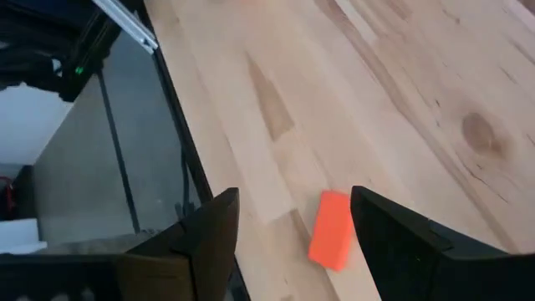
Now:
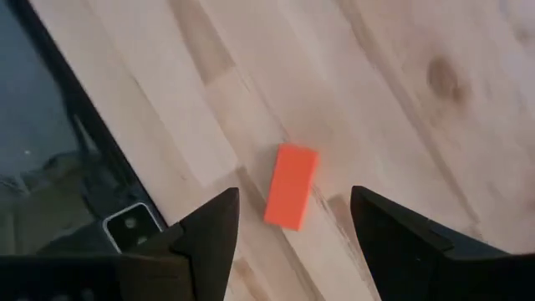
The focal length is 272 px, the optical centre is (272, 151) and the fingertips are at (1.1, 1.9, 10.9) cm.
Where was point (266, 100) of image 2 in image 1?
[316, 153]
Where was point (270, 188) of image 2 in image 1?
[314, 229]
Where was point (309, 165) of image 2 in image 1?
[348, 209]
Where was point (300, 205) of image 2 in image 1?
[339, 246]
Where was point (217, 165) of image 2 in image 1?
[276, 206]
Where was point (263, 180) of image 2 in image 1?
[311, 222]
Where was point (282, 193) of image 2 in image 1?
[324, 233]
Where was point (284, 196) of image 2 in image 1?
[325, 235]
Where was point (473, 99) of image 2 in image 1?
[513, 150]
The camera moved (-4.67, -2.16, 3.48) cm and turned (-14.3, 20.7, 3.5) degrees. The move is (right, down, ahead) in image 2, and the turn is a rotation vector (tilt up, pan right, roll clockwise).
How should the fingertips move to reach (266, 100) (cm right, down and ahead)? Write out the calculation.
In image 1: (316, 153)
Lens distortion: small
Without the rotation = (316, 153) rotated by (14.3, -20.7, -3.5) degrees = (214, 83)
Shift in x = 214 - 266 = -52 px
Pixels from centre = 214 - 272 = -58 px
Depth = (focal length * move right - pixels from centre * move ahead) / shift = (272 * (-4.67) - (-58) * 3.48) / (-52) = (-1270.24 - (-201.84)) / (-52) = -1068.4 / (-52) = 20.5 cm
Right of the camera = (x - centre x) * depth / focal length = (266 - 272) * 20.5 / 272 = -0.5 cm
Down from the camera = (y - centre y) * depth / focal length = (100 - 151) * 20.5 / 272 = -3.8 cm
From the fingertips = (right, down, depth) - fingertips = (-0.5, -3.8, 20.5) - (1.1, 1.9, 10.9) = (-1.6, -5.7, 9.6) cm
Between the fingers? no
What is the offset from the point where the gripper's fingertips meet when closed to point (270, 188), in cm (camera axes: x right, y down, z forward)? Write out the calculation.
In image 1: (314, 229)
Lens distortion: small
Without the rotation = (314, 229) rotated by (14.3, -20.7, -3.5) degrees = (217, 159)
Shift in x = 217 - 270 = -53 px
Pixels from centre = 217 - 272 = -55 px
Depth = (focal length * move right - pixels from centre * move ahead) / shift = (272 * (-4.67) - (-55) * 3.48) / (-53) = (-1270.24 - (-191.4)) / (-53) = -1078.84 / (-53) = 20.4 cm
Right of the camera = (x - centre x) * depth / focal length = (270 - 272) * 20.4 / 272 = -0.1 cm
Down from the camera = (y - centre y) * depth / focal length = (188 - 151) * 20.4 / 272 = 2.8 cm
From the fingertips = (right, down, depth) - fingertips = (-0.1, 2.8, 20.4) - (1.1, 1.9, 10.9) = (-1.2, 0.9, 9.5) cm
Between the fingers? no
